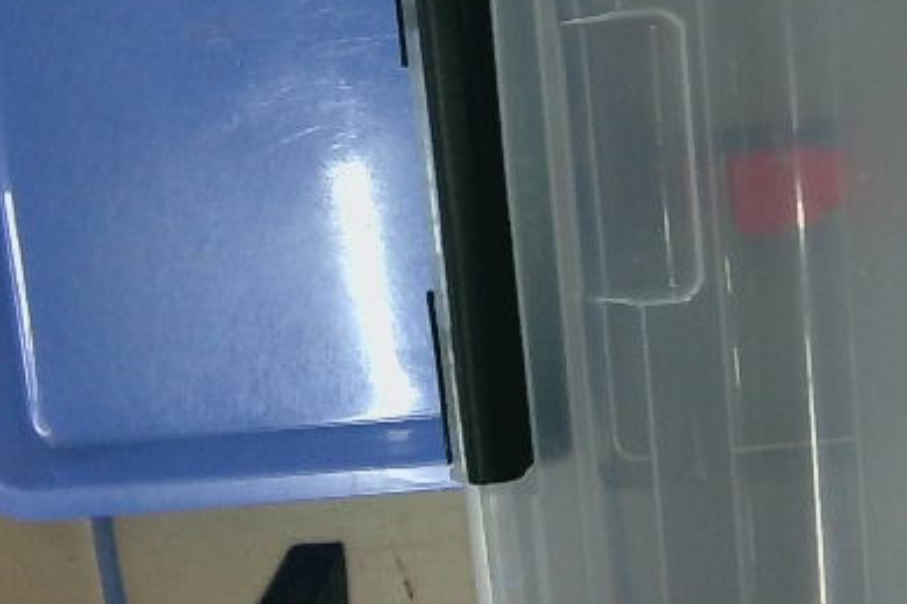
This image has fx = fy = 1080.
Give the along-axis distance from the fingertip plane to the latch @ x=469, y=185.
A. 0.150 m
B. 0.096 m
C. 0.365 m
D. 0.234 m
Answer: A
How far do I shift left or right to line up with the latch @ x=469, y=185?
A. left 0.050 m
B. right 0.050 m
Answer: A
